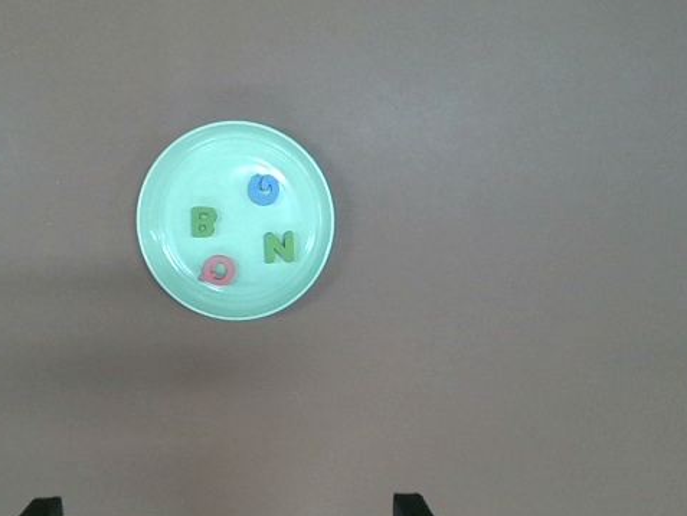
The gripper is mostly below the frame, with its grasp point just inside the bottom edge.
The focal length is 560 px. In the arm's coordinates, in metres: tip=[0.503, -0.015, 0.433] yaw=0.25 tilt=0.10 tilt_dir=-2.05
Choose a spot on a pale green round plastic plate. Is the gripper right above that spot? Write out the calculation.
Pale green round plastic plate: pixel (235, 205)
Going straight down, the gripper lands at: (277, 281)
Gap right in the picture ≈ -0.043 m
Gap up in the picture ≈ 0.079 m
Picture right, in the arm's axes = (cos(yaw), sin(yaw)) = (cos(0.25), sin(0.25)) = (0.969, 0.247)
Picture up, in the arm's axes = (-sin(yaw), cos(yaw)) = (-0.247, 0.969)
Move = gap right × picture right + gap up × picture up = -0.043 × (0.969, 0.247) + 0.079 × (-0.247, 0.969) = (-0.061, 0.066) m
Target = tip + move = (0.503, -0.015) + (-0.061, 0.066) = (0.442, 0.051) m
Distance to move = √((-0.061)² + 0.066²) = 0.090 m
Lined up (within 0.02 m)? 0.090 ≥ 0.02, so no
